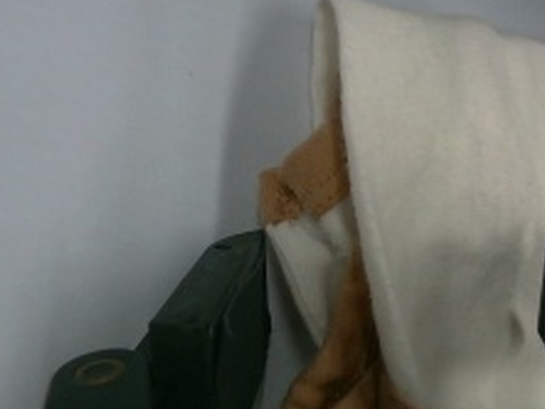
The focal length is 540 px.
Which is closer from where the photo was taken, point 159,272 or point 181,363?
point 181,363

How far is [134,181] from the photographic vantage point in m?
0.105

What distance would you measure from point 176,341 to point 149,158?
0.050 metres

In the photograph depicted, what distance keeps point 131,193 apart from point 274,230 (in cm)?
2.8

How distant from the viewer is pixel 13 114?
10.1cm

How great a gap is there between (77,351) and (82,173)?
32 millimetres

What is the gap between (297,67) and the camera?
0.117 metres

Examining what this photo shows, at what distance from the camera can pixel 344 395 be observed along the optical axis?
0.301 ft

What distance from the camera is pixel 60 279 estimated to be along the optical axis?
10.0 cm

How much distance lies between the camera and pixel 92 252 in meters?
0.102

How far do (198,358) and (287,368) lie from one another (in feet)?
0.111

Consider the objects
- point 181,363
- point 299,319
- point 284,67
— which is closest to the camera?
point 181,363

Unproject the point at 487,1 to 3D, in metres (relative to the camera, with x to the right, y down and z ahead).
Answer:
(0.056, -0.053, 0.135)

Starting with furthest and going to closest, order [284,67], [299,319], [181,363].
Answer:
1. [284,67]
2. [299,319]
3. [181,363]

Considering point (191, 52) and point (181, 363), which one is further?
point (191, 52)

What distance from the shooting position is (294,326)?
9.5 cm

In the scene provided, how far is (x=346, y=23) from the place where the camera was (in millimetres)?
103

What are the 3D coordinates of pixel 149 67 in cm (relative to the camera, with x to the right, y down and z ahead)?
(-2.3, -2.6, 10.8)

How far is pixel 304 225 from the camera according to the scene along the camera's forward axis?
103 mm

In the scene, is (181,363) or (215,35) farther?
(215,35)

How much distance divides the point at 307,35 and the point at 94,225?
5.9cm

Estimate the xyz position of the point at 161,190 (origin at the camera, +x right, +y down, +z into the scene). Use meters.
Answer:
(-0.020, -0.002, 0.107)
